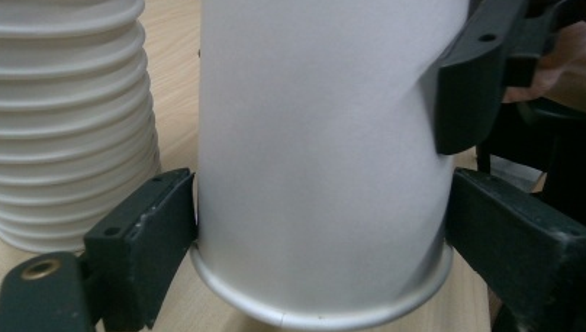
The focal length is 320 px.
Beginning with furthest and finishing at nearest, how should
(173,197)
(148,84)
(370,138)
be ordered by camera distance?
(148,84)
(173,197)
(370,138)

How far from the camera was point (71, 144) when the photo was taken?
0.124 metres

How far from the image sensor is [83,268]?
0.063 metres

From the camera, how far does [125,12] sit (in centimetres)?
11.8

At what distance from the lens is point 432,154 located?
0.075 metres

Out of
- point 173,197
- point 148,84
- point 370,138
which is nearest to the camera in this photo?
point 370,138

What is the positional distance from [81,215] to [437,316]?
0.189m

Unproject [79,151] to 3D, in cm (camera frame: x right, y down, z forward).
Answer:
(-8.8, -0.6, 12.7)

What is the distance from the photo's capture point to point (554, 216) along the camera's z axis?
6.4 centimetres

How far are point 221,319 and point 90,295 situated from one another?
0.333 ft

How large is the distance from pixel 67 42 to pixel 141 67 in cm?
3.8

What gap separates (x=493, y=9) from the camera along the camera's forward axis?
72 millimetres

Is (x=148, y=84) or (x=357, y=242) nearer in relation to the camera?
(x=357, y=242)

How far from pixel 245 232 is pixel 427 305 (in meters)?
0.149

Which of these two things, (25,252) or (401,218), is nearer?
(401,218)

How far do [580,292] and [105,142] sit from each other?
158 millimetres

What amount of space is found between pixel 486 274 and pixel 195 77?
30.8 centimetres

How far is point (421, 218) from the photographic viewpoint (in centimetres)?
7.1

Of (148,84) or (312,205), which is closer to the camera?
(312,205)

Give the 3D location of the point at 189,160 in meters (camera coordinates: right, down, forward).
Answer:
(-0.075, -0.004, 0.226)

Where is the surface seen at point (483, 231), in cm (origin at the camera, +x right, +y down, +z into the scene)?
(4.6, 1.6, 7.5)

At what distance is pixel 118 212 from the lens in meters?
0.071

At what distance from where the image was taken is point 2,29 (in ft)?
0.296
